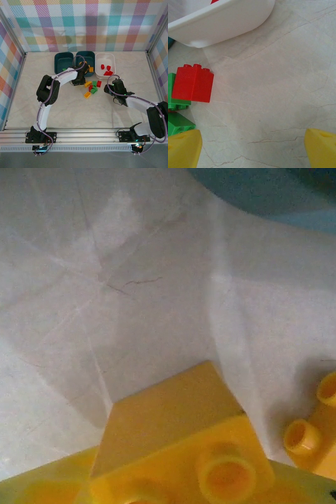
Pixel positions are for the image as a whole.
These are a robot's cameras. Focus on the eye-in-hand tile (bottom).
**Robot, how far up or down in your own frame do you need to shift to line up with the yellow brick @ x=176, y=441? Use a full sentence.**
In the end effector frame, the vertical misalignment between the approach axis and the yellow brick @ x=176, y=441 is 2.8 cm up.

**What depth would a depth sensor at the camera report for the yellow brick @ x=176, y=441? Use a full sentence.**
The distance between the camera and the yellow brick @ x=176, y=441 comes out to 6.1 cm.

